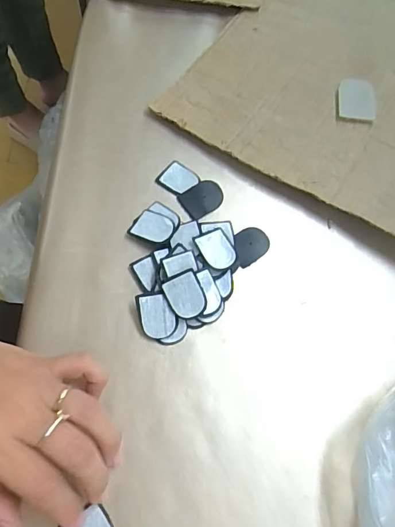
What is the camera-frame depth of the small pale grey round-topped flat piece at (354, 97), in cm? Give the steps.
Edge pixels: (356, 78), (356, 121)
True span across the view ≈ 3.9 cm
Span in the image = 121 - 78 = 43 px
Focal length ≈ 400 px
Depth = focal length × true span / span in the image = 400 × 3.9 / 43 = 36.3 cm
